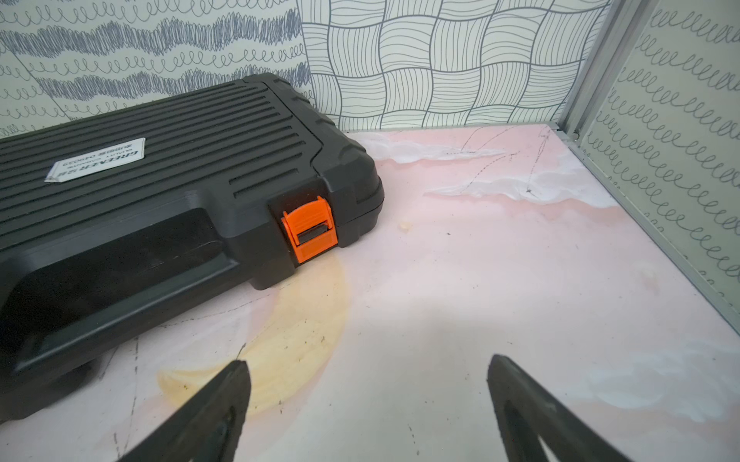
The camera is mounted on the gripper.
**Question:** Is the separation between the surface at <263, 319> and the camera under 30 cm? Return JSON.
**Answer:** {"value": true}

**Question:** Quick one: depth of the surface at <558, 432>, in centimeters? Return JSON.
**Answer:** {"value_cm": 6.3}

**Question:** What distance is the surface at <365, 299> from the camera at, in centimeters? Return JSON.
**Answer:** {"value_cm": 21.0}

